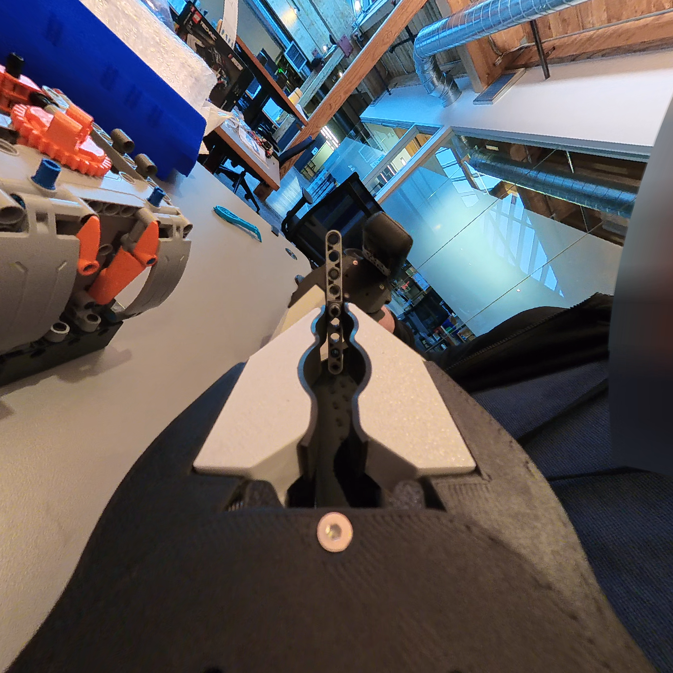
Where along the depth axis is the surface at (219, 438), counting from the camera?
roughly 7.0 cm
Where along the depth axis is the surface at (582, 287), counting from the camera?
roughly 181.5 cm
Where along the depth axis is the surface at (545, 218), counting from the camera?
roughly 217.4 cm
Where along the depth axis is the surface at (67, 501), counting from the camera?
roughly 12.2 cm
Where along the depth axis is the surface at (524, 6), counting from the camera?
roughly 197.2 cm
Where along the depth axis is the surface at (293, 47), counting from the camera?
roughly 483.7 cm
